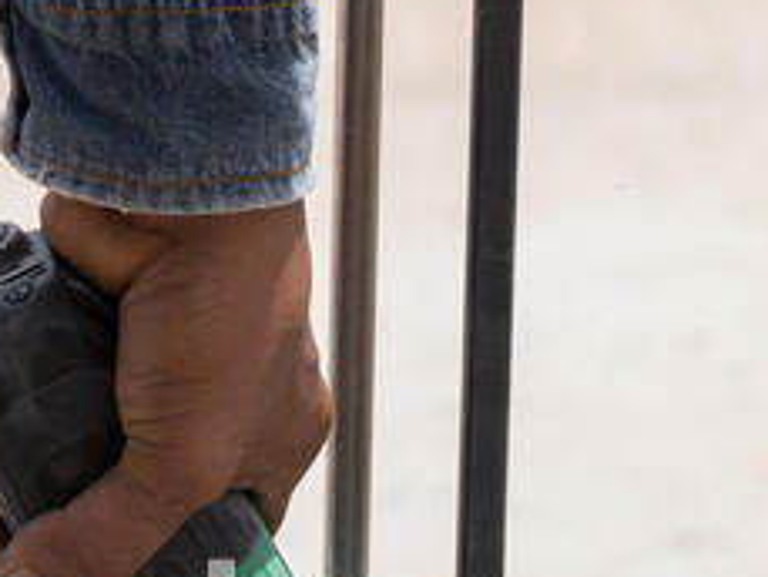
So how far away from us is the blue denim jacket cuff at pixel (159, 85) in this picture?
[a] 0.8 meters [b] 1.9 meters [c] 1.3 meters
[c] 1.3 meters
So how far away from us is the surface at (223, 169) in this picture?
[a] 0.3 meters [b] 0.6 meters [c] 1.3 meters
[c] 1.3 meters
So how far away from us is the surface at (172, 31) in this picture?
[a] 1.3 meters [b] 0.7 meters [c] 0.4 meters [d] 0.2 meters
[a] 1.3 meters
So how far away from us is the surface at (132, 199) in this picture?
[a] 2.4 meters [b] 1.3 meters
[b] 1.3 meters
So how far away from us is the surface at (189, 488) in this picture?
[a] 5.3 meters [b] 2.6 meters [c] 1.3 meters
[c] 1.3 meters
